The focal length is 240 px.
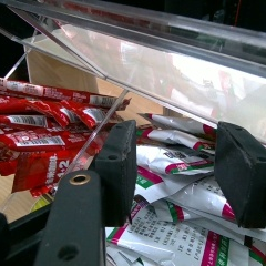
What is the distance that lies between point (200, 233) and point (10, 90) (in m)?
0.193

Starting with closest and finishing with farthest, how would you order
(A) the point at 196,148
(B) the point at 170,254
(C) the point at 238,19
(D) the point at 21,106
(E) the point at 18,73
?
(B) the point at 170,254
(A) the point at 196,148
(D) the point at 21,106
(E) the point at 18,73
(C) the point at 238,19

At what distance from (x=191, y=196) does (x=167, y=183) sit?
0.051 feet

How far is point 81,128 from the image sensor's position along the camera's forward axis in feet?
0.686

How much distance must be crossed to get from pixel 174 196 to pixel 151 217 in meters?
0.020

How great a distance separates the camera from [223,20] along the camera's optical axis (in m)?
1.746

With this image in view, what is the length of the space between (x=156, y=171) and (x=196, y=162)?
0.025m

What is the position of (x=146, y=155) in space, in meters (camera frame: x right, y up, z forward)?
(0.009, -0.014, 0.148)

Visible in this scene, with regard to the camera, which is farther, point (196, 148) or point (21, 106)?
point (21, 106)

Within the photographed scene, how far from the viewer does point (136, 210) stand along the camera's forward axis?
0.496 ft

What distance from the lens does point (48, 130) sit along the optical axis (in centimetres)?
19.7

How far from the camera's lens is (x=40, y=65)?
25.1 cm

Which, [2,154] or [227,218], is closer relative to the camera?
[227,218]

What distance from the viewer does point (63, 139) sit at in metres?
0.179

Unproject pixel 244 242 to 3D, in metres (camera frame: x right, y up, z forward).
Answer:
(0.066, -0.065, 0.136)

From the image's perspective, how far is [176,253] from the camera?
12.2 centimetres

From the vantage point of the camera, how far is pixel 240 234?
0.136m
